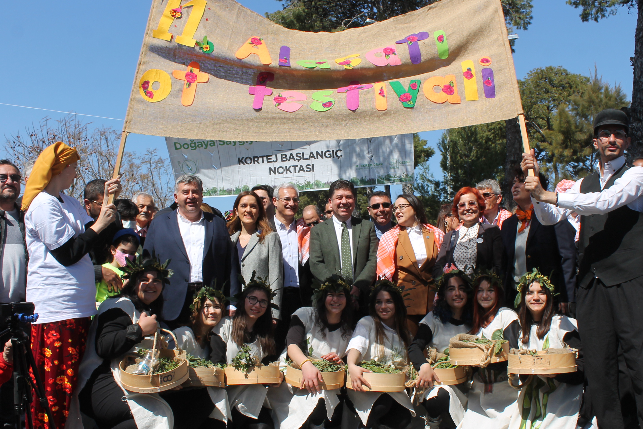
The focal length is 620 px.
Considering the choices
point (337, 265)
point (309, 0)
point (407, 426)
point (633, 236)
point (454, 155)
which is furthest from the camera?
point (454, 155)

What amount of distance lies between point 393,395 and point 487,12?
315 centimetres

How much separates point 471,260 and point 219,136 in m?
2.48

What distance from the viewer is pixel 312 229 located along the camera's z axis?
19.2 ft

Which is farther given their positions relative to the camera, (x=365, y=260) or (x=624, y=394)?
(x=365, y=260)

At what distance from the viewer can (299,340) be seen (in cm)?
486

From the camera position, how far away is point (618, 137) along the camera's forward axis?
405 cm

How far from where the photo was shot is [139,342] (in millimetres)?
4316

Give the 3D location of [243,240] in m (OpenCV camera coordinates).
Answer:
(-0.72, 0.24, 5.69)

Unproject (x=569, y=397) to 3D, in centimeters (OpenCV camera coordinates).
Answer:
(168, 124, 416)

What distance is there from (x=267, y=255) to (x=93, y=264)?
1573 mm

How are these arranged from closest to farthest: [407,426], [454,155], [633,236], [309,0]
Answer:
[633,236] < [407,426] < [309,0] < [454,155]

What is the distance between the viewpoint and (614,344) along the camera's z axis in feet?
13.0

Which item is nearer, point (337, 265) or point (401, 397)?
point (401, 397)

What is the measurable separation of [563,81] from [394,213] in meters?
33.6

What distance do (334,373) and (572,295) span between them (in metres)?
1.92

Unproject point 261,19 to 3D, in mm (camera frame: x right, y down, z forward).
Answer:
(-526, -1700, 5423)

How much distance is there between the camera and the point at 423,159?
28.0 meters

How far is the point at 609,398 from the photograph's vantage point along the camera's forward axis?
154 inches

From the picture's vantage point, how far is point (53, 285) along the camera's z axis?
13.2ft

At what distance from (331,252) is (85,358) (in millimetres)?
2272

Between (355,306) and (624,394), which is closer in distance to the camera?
(624,394)

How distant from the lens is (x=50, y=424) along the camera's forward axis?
360 cm
